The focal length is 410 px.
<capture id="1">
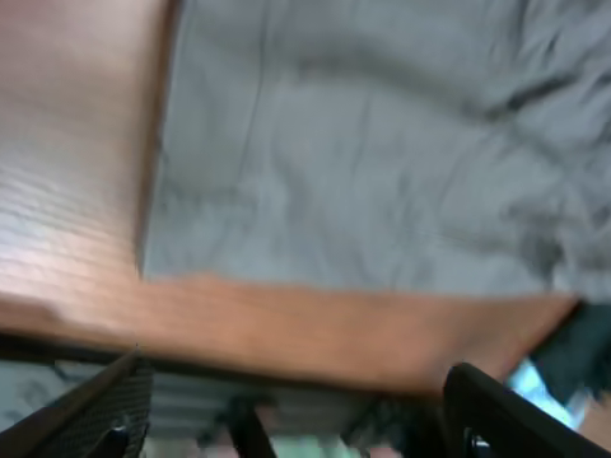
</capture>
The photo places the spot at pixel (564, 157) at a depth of 37.4 cm.
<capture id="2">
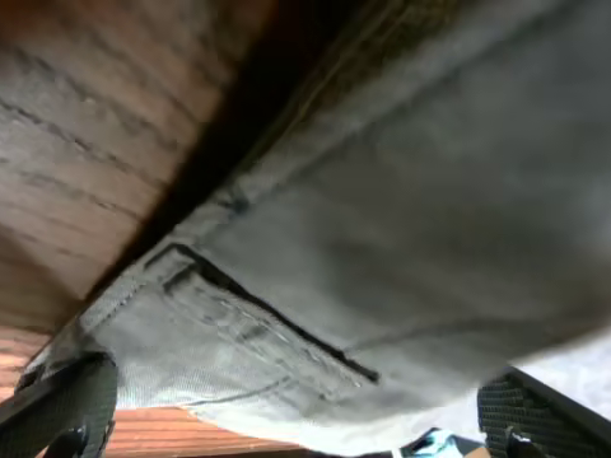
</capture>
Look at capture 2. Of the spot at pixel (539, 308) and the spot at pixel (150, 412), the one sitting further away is the spot at pixel (150, 412).
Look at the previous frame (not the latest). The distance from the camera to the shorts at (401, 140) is 27.3 cm.
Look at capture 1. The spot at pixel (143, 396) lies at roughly 9.8 cm from the camera.
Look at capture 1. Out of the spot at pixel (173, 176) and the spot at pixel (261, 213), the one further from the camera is the spot at pixel (261, 213).
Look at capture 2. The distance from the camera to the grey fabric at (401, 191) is 6.7 cm.
